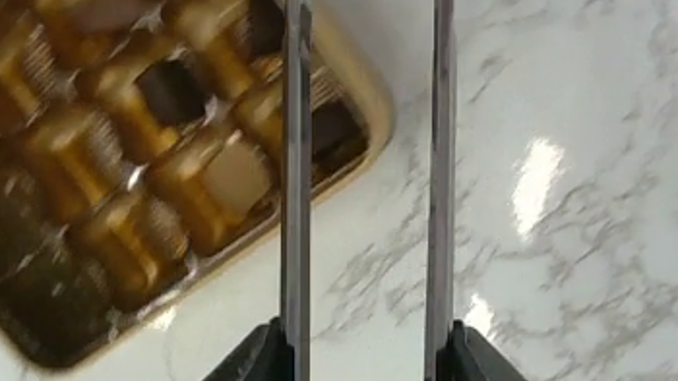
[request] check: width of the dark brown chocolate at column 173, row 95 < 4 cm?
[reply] Yes
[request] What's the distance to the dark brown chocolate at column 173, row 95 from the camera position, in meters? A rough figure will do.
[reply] 0.30 m
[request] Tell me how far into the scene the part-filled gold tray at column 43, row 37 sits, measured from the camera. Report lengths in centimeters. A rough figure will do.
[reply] 30 cm
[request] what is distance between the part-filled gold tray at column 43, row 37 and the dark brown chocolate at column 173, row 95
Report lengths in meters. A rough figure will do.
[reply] 0.06 m
